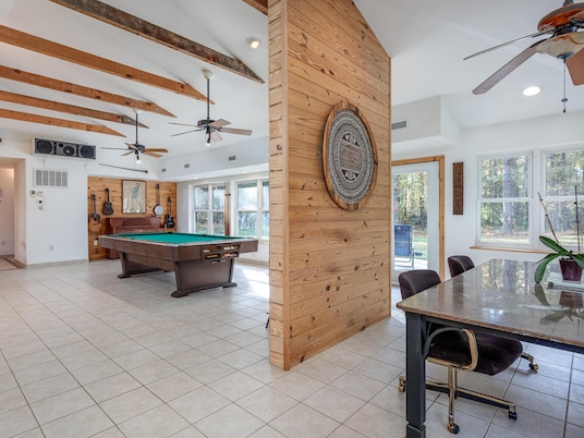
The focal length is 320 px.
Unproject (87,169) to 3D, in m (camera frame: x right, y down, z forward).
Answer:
(-5.19, -1.26, 7.91)

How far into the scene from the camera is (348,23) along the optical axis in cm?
329

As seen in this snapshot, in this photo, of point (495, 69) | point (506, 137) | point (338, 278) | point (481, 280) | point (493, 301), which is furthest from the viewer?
point (506, 137)

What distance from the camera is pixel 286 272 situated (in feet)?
8.37

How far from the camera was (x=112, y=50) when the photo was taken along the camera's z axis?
4265 millimetres

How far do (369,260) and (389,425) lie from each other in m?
1.90

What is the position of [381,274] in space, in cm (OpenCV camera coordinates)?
(105, 65, 389)

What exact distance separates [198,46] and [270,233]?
2784mm

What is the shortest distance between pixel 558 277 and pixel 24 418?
363 centimetres

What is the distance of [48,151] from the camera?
691 centimetres

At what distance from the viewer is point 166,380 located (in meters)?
2.38

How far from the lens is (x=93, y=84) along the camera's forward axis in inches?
210

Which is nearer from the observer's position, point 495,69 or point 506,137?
point 495,69

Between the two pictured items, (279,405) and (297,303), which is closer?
(279,405)

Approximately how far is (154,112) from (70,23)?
7.71 ft

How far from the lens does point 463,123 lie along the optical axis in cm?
488

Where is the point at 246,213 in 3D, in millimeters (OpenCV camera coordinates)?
(-1210, -157, 8489)

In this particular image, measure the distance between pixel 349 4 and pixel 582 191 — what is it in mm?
3801

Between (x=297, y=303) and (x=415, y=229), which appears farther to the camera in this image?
(x=415, y=229)

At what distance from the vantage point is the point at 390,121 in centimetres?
400

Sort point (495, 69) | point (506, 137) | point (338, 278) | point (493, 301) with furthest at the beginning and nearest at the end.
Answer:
point (506, 137) → point (495, 69) → point (338, 278) → point (493, 301)

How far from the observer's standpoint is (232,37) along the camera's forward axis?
388 centimetres

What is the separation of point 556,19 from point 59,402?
3888mm
